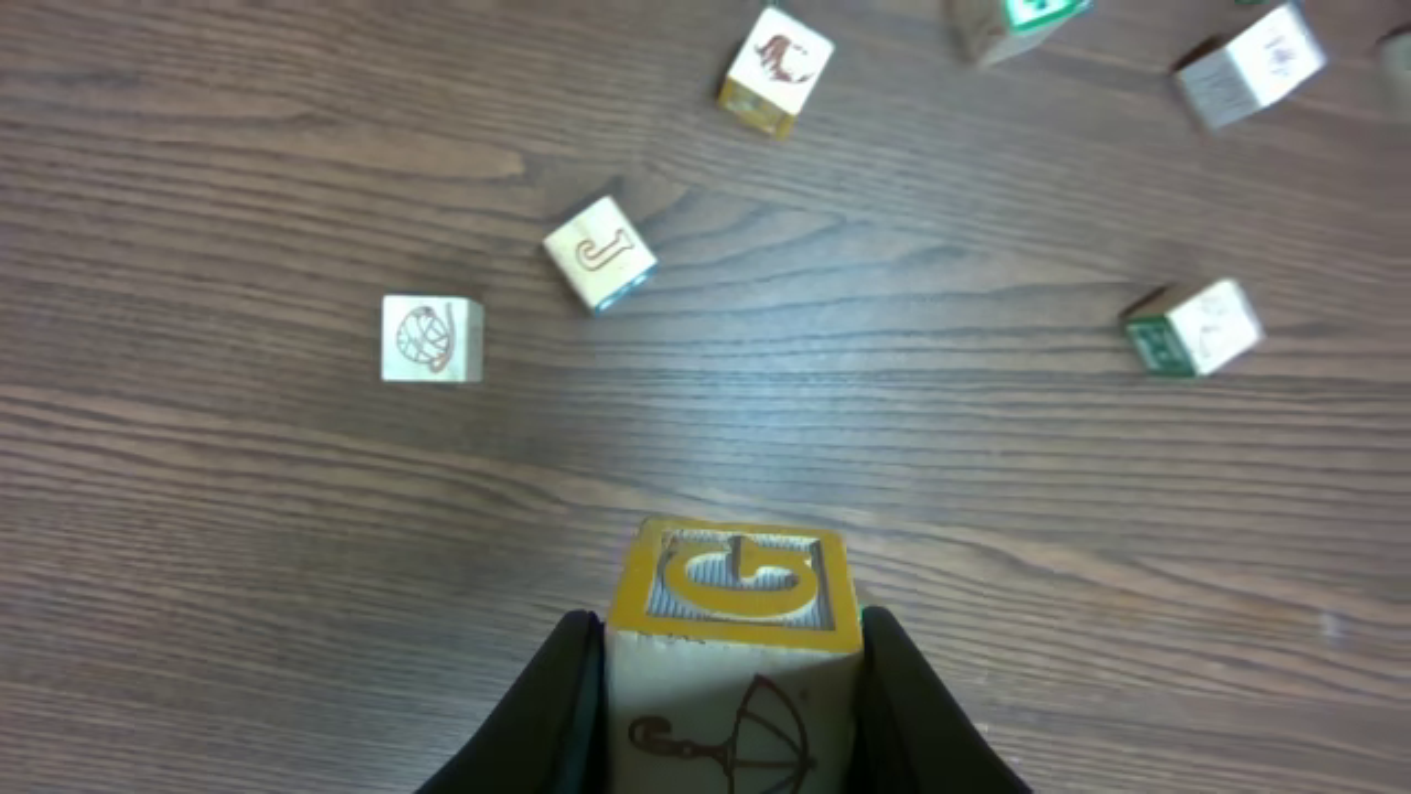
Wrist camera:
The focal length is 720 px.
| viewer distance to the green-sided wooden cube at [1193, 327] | 28 cm |
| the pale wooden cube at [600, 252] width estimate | 3 cm |
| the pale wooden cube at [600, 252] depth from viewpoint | 26 cm |
